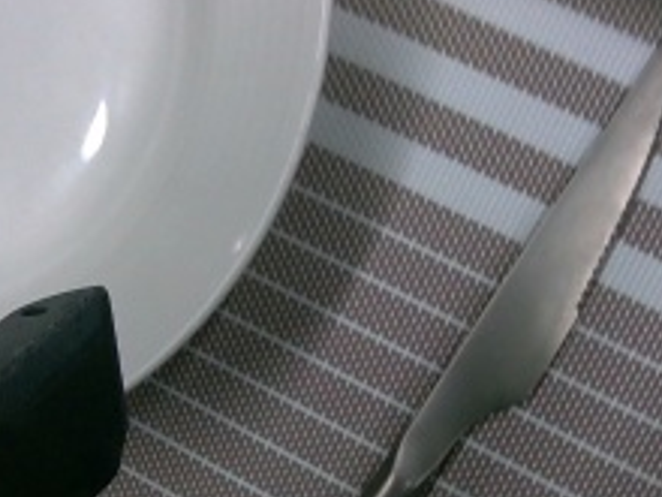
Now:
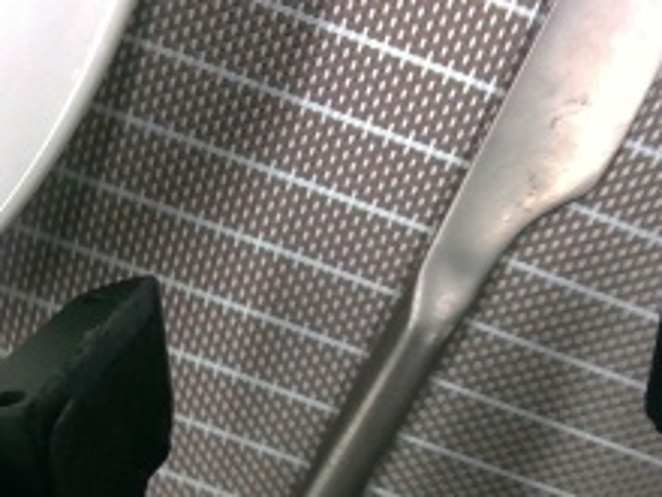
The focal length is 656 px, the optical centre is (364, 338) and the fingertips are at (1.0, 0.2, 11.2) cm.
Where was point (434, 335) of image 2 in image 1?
[408, 487]
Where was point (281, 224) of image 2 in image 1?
[313, 395]
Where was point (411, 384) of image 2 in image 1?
out of view
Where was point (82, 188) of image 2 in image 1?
[185, 353]
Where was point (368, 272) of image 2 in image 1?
[368, 435]
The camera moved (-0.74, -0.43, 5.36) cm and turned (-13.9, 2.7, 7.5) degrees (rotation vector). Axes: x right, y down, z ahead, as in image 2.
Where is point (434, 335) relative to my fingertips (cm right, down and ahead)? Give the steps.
Match in image 1: (408, 487)
Lens distortion: small
Without the rotation = (408, 487) rotated by (13.9, -2.7, -7.5) degrees = (385, 321)
Shift in x = 385 - 434 = -49 px
Pixels from centre = 385 - 364 = 21 px
Depth = (focal length · move right - pixels from centre · move ahead) / shift = (656 · (-0.74) - 21 · 5.36) / (-49) = (-485.44 - 112.56) / (-49) = -598 / (-49) = 12.2 cm
Right of the camera = (x - centre x) · depth / focal length = (434 - 364) · 12.2 / 656 = 1.3 cm
Down from the camera = (y - centre y) · depth / focal length = (335 - 338) · 12.2 / 656 = -0.1 cm
From the fingertips = (right, down, depth) - fingertips = (1.3, -0.1, 12.2) - (1.0, 0.2, 11.2) = (0.3, -0.3, 1.0) cm
Between the fingers? maybe
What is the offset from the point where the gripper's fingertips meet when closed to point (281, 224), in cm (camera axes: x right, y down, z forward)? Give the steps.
Match in image 1: (313, 395)
Lens distortion: small
Without the rotation = (313, 395) rotated by (13.9, -2.7, -7.5) degrees = (279, 244)
Shift in y = 244 - 224 = 20 px
Pixels from centre = 244 - 338 = -94 px
Depth = (focal length · move down - pixels from centre · move ahead) / shift = (656 · (-0.43) - (-94) · 5.36) / 20 = (-282.08 - (-503.84)) / 20 = 221.76 / 20 = 11.1 cm
Right of the camera = (x - centre x) · depth / focal length = (281 - 364) · 11.1 / 656 = -1.4 cm
Down from the camera = (y - centre y) · depth / focal length = (224 - 338) · 11.1 / 656 = -1.9 cm
From the fingertips = (right, down, depth) - fingertips = (-1.4, -1.9, 11.1) - (1.0, 0.2, 11.2) = (-2.4, -2.1, -0.1) cm
Between the fingers? no
